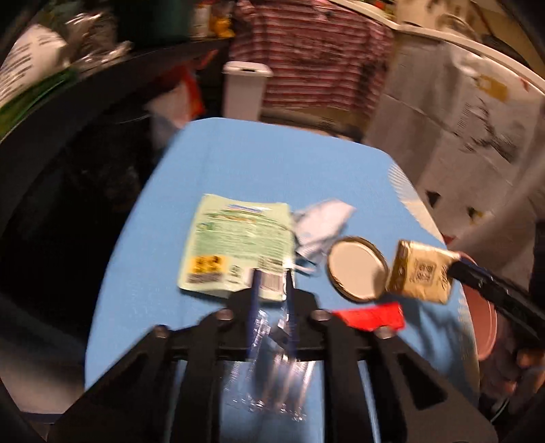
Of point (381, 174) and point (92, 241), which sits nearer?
point (92, 241)

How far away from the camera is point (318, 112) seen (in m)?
1.105

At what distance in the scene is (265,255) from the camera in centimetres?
18.1

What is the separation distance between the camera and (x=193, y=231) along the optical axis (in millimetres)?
190

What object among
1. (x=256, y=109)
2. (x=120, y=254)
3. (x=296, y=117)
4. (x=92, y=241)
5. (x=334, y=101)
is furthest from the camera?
(x=296, y=117)

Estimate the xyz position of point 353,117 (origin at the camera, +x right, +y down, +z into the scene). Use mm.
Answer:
(496, -642, 1114)

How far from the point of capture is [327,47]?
744mm

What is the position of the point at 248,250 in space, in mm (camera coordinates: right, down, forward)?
(-21, 25, 180)

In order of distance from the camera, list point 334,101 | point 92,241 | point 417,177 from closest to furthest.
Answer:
point 92,241 < point 417,177 < point 334,101

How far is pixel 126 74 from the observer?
13.7cm

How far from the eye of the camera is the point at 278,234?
202 mm

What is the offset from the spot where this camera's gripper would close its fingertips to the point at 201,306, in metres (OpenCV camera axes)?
(-0.059, 0.036, 0.027)

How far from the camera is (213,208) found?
0.705 feet

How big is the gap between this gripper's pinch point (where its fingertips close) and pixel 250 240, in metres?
0.064

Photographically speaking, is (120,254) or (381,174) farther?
(381,174)

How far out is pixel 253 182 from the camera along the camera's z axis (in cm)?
26.8

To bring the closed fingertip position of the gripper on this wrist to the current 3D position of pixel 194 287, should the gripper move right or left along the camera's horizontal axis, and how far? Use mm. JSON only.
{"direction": "left", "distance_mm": 62}

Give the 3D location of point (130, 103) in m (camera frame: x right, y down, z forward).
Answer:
(-0.305, -0.253, 0.318)

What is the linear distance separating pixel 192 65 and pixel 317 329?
0.784 metres

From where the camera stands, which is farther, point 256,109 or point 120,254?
point 256,109

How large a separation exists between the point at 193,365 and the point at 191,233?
153 millimetres

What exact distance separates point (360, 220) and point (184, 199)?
22.5 centimetres

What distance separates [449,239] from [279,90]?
1003mm

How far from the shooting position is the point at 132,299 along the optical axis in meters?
0.143

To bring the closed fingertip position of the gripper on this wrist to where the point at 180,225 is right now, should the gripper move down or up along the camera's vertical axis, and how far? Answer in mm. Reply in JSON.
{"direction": "up", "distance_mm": 31}

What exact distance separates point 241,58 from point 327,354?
1.130m

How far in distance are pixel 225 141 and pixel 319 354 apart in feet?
1.065
